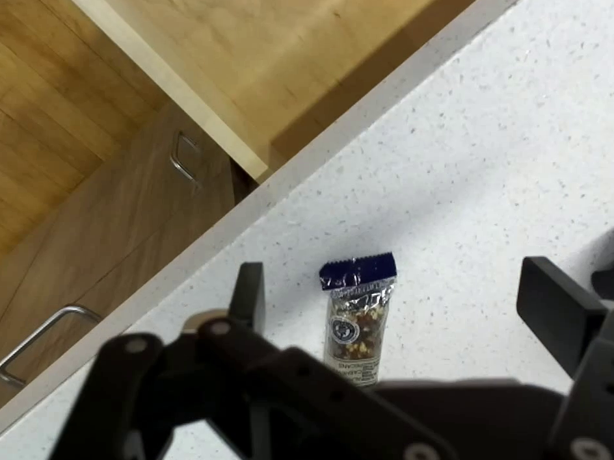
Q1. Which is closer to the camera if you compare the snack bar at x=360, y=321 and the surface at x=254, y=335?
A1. The surface at x=254, y=335.

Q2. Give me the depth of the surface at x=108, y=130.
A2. 104.7 cm.

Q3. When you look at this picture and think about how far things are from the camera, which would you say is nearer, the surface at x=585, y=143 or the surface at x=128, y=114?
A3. The surface at x=585, y=143.

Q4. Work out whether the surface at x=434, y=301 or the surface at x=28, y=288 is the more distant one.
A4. The surface at x=28, y=288.

